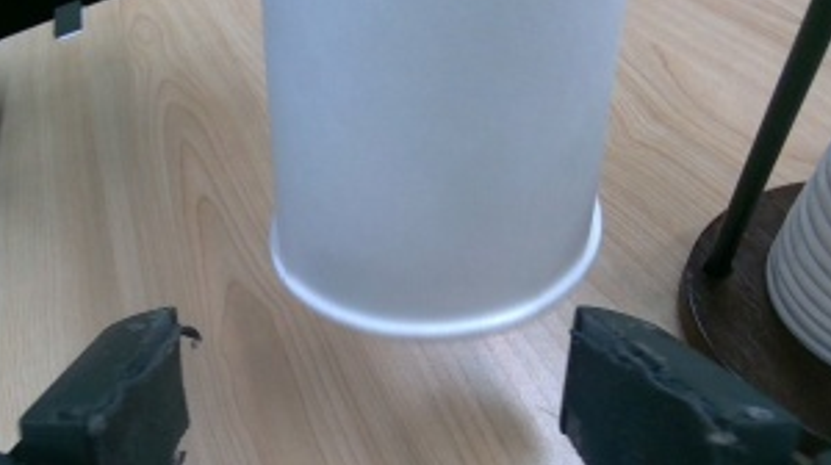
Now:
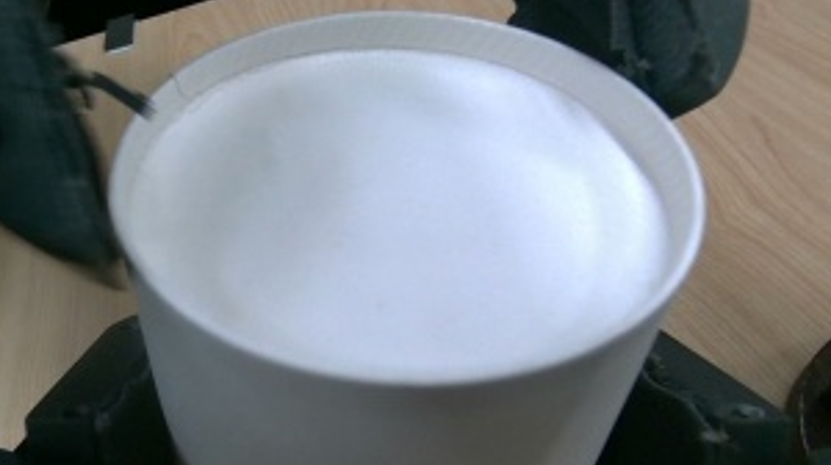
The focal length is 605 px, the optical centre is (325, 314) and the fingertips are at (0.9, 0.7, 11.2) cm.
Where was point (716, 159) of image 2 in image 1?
[621, 84]
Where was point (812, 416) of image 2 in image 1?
[699, 284]
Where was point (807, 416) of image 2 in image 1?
[695, 285]
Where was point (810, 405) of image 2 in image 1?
[696, 274]
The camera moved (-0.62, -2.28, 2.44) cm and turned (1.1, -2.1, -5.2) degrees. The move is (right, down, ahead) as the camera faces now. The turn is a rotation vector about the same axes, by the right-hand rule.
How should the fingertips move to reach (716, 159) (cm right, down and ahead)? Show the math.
Match in image 1: (621, 84)
Lens distortion: small
With the camera's turn undone = (621, 84) rotated by (-1.1, 2.1, 5.2) degrees = (666, 122)
Parallax in x = 666 − 716 = -50 px
Pixels from centre = 666 − 325 = 341 px
Depth = (focal length × move right − pixels from centre × move ahead) ÷ parallax = (605 × (-0.62) − 341 × 2.44) ÷ (-50) = (-375.1 − 832.04) ÷ (-50) = -1207.14 ÷ (-50) = 24.1 cm
Right of the camera ≈ 15.7 cm
Down from the camera ≈ -6.3 cm
Offset = (right, down, depth) − fingertips = (15.7, -6.3, 24.1) − (0.9, 0.7, 11.2) = (14.8, -7.0, 12.9) cm
Would closing now pinch that exact spot? no
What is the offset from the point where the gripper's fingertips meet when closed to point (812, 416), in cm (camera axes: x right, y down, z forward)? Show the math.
Match in image 1: (699, 284)
Lens distortion: small
With the camera's turn undone = (699, 284) rotated by (-1.1, 2.1, 5.2) degrees = (731, 331)
Parallax in y = 331 − 416 = -85 px
Pixels from centre = 331 − 314 = 17 px
Depth = (focal length × move down − pixels from centre × move ahead) ÷ parallax = (605 × (-2.28) − 17 × 2.44) ÷ (-85) = (-1379.4 − 41.48) ÷ (-85) = -1420.88 ÷ (-85) = 16.7 cm
Right of the camera ≈ 13.6 cm
Down from the camera ≈ 2.8 cm
Offset = (right, down, depth) − fingertips = (13.6, 2.8, 16.7) − (0.9, 0.7, 11.2) = (12.7, 2.1, 5.5) cm
Would closing now pinch that exact spot? no
